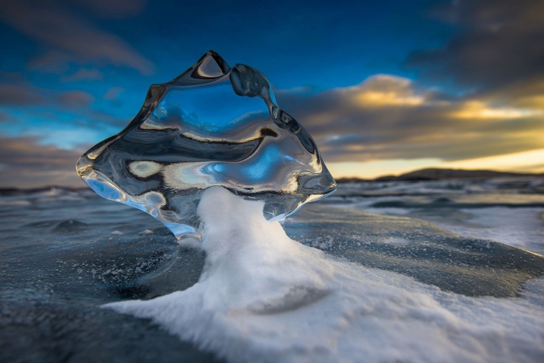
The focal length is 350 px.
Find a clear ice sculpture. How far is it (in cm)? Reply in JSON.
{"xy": [207, 148], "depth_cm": 43.3}
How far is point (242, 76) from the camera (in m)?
0.437
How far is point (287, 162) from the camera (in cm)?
43.5
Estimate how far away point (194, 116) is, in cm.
43.4
